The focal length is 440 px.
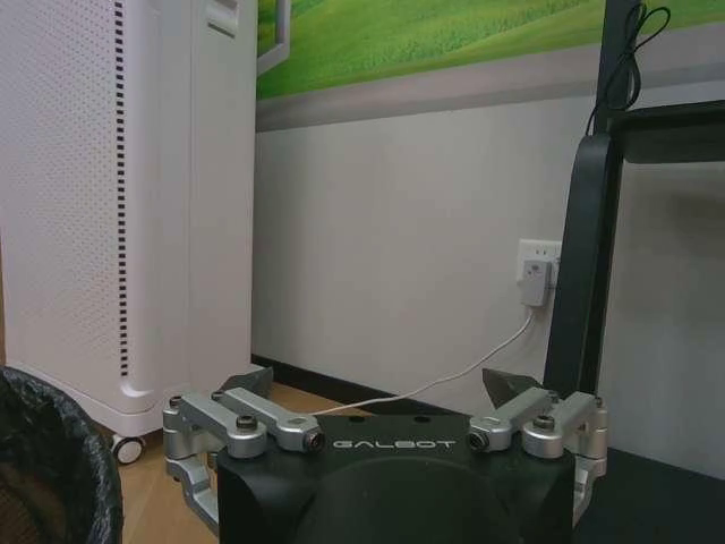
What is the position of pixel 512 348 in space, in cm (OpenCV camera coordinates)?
(30.7, 14.6, 86.9)

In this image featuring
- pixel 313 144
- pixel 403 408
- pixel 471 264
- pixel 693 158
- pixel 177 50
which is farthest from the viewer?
pixel 313 144

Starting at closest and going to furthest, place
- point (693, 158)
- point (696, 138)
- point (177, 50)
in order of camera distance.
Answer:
point (696, 138), point (693, 158), point (177, 50)

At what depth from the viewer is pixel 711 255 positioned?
687mm

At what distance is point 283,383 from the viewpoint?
1.212m

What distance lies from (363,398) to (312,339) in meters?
0.207

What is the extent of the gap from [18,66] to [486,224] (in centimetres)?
101.1

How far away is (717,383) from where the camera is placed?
696 mm

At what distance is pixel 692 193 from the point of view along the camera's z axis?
27.36 inches

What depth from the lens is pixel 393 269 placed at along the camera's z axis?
3.306 ft

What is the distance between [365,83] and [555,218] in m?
0.521

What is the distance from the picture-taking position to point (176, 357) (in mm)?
832

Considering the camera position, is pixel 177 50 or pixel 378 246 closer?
pixel 177 50

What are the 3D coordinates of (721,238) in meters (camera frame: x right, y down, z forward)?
(0.563, -0.055, 0.679)

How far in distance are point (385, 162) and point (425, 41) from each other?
26.0 cm

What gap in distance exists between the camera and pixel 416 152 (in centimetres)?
95.3

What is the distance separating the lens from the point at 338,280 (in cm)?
109.7

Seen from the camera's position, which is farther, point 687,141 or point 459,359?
point 459,359

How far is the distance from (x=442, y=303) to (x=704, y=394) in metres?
0.465

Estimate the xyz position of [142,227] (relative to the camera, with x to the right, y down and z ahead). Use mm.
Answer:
(-364, -80, 752)

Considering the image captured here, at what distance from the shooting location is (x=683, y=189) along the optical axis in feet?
2.297

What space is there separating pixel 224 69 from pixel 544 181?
2.119ft

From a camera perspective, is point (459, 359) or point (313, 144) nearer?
point (459, 359)
